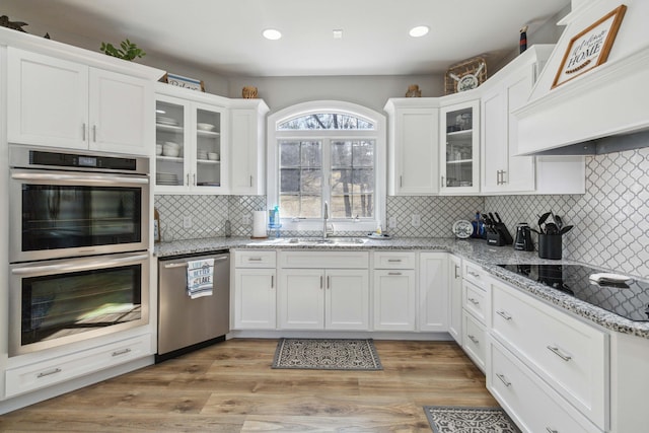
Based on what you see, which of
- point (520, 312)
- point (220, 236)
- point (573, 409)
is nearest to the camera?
point (573, 409)

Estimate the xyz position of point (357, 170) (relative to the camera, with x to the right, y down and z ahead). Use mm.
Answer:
(385, -532, 3664)

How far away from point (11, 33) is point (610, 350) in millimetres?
3481

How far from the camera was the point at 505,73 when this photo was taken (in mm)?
2463

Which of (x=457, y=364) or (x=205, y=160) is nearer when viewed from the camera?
(x=457, y=364)

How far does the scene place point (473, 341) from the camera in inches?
97.7

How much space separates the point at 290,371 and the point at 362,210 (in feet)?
6.22

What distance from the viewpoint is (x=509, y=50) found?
2.99 m

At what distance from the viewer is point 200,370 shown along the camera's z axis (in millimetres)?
2502

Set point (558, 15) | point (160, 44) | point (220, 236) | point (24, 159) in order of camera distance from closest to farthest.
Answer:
point (24, 159) < point (558, 15) < point (160, 44) < point (220, 236)

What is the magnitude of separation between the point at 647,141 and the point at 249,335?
3.22 m

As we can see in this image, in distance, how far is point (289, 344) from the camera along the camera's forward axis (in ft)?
9.66

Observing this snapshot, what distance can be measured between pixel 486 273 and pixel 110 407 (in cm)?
262

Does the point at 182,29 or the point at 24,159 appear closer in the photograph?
the point at 24,159

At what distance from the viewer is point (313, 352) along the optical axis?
279 cm

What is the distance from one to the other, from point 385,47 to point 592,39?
173 centimetres

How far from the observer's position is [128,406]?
2057mm

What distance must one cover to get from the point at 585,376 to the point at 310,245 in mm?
2111

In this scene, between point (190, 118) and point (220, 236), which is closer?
point (190, 118)

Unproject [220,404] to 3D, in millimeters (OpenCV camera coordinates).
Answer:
(-688, 1241, 2078)

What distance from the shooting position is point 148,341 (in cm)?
251

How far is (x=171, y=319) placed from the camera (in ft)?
8.63

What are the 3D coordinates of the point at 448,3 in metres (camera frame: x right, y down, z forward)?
(0.90, -1.55, 2.29)
